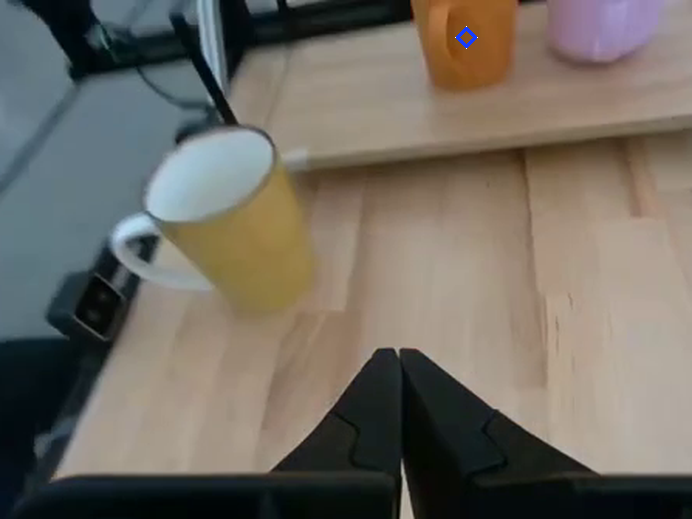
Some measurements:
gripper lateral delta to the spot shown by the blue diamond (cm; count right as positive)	+7.3
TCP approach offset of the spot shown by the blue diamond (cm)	32.9
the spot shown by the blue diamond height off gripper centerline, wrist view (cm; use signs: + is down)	-9.7
